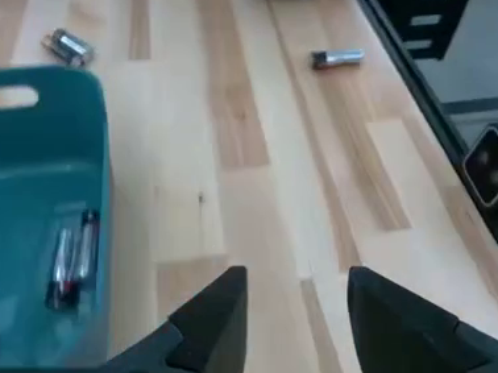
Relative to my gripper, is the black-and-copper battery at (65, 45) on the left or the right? left
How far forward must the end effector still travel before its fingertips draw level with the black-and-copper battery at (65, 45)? about 33.3 cm
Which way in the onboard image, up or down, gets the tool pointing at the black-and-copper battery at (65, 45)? up
